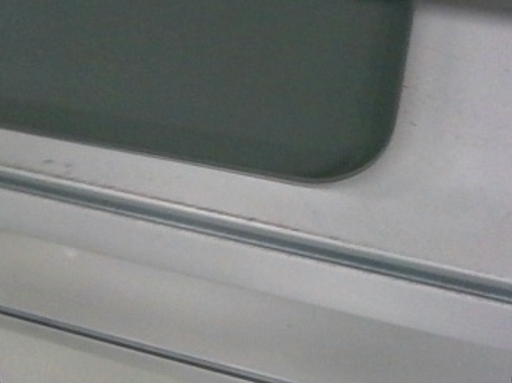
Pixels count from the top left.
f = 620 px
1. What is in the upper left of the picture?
A dark, smooth panel with a rounded corner
2. Looking at the gripper, is the point at 86,24 off to its left or its right?
left
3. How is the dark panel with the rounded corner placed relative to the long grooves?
The dark panel is above the long grooves.
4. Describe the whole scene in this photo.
The photo is a close, tilted view of a pale grey surface with a dark grey-green panel set in its upper left. Long narrow grooves run diagonally across the surface below the panel, and there are a few small dark marks on it.
5. Robot, how far forward along the approach axis is the point at 86,24 from your fingertips in cm? Just the number.
24.5
